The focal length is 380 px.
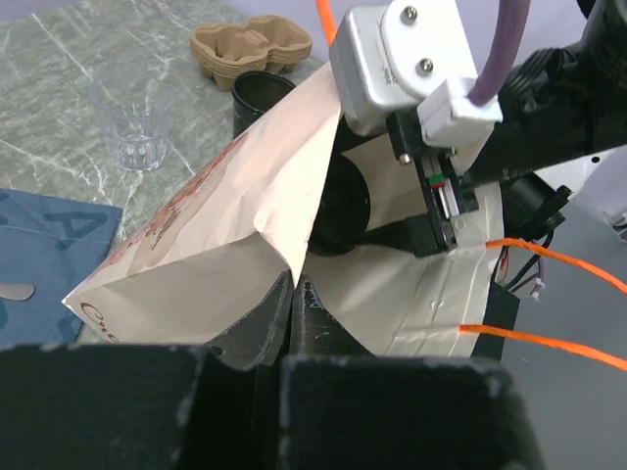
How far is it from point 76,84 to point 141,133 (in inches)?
5.10

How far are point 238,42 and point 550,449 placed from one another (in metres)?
0.688

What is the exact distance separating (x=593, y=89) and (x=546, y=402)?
397 mm

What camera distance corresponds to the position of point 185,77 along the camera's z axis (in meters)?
0.600

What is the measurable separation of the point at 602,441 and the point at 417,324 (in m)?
0.368

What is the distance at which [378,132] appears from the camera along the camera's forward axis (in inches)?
5.91

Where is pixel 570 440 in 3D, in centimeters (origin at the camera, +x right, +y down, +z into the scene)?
(28.3, 22.2, 41.5)

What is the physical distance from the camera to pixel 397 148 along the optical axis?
137 millimetres

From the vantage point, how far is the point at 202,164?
504 mm

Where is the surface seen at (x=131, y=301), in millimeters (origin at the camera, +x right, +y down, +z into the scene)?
(-96, 34, 203)

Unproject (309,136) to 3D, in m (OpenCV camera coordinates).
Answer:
(-0.001, -0.040, 0.152)

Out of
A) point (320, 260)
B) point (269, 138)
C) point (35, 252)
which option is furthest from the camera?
point (35, 252)

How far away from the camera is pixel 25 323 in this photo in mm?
332

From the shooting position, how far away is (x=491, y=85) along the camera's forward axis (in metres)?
0.106

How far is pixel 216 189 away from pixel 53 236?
0.995 feet

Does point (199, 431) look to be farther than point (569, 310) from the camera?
No

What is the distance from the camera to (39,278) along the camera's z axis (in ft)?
1.171

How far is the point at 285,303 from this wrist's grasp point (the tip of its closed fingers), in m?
0.038

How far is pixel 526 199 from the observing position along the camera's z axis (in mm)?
416

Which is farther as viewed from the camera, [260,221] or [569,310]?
[569,310]

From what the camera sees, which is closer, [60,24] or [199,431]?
[199,431]

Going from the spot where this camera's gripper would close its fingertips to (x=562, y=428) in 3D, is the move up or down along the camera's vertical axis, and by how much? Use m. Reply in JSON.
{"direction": "down", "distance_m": 0.195}

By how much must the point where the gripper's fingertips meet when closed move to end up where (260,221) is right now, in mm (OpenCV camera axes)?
(-13, -23, -13)

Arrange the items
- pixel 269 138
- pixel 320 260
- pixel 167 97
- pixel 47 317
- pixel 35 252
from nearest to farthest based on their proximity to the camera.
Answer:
pixel 269 138
pixel 320 260
pixel 47 317
pixel 35 252
pixel 167 97

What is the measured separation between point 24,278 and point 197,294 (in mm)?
281

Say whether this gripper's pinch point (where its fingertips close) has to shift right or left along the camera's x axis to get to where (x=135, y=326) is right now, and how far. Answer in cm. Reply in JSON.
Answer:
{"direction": "left", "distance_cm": 9.4}

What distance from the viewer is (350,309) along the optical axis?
0.875 ft
